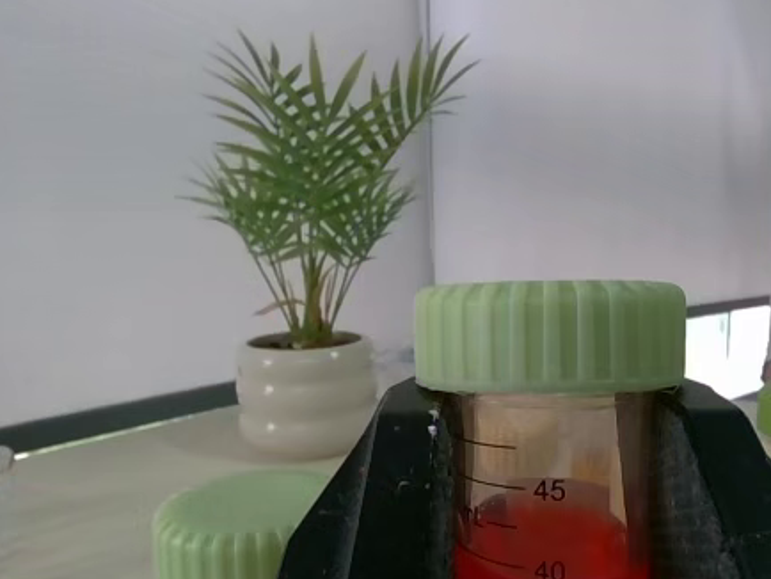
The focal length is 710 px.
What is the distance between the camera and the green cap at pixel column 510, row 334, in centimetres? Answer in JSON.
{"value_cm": 7.5}
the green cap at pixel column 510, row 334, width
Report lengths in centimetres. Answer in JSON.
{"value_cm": 1.2}
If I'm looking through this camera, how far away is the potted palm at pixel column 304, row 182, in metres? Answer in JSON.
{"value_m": 0.457}
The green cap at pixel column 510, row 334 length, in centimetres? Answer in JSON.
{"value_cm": 3.1}
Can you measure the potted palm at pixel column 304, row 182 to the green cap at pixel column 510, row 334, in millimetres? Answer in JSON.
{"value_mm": 412}
